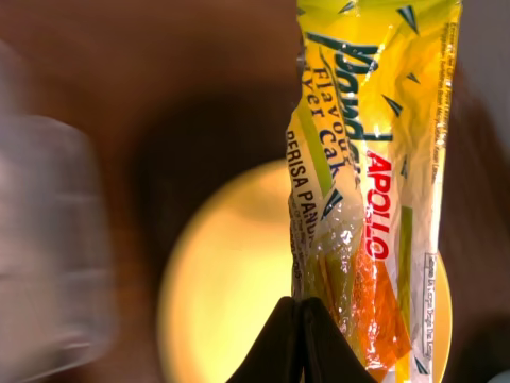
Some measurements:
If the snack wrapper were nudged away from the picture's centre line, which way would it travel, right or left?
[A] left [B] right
B
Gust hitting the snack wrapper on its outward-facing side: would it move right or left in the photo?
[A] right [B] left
B
